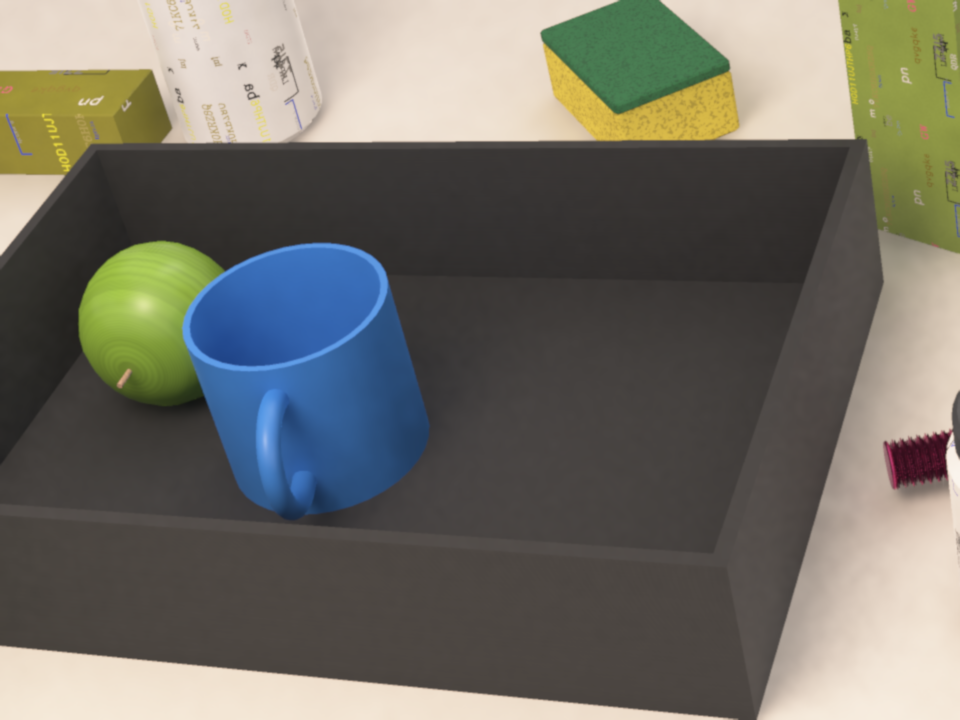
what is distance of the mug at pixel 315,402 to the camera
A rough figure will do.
The depth is 844 mm.
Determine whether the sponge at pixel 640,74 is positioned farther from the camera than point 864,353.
yes
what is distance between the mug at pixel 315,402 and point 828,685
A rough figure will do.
The distance is about 235 mm.
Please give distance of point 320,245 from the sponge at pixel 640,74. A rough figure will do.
My estimate is 221 mm.
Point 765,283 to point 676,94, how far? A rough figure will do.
approx 133 mm
